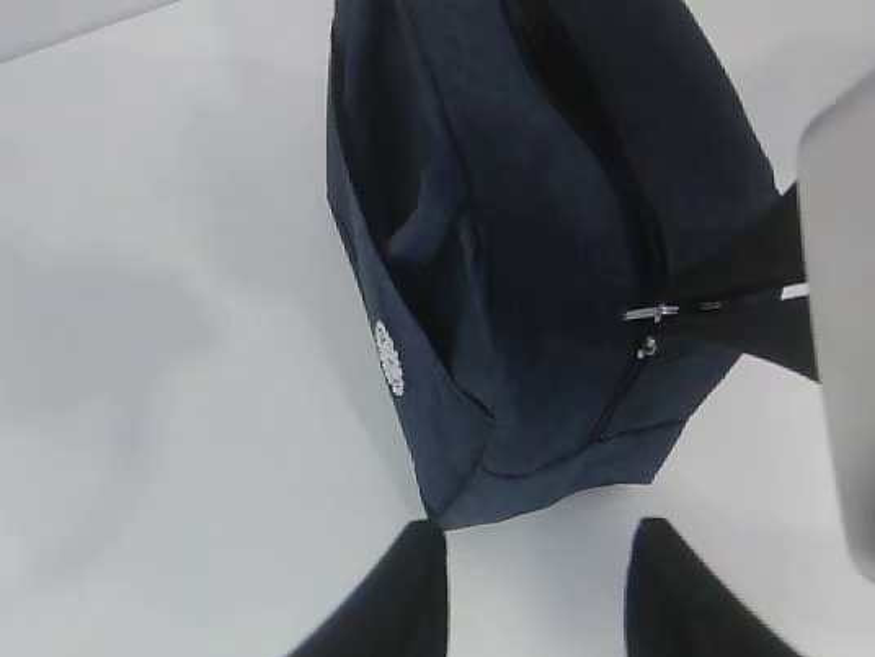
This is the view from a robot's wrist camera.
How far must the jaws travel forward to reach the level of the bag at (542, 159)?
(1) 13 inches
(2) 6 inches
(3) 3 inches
2
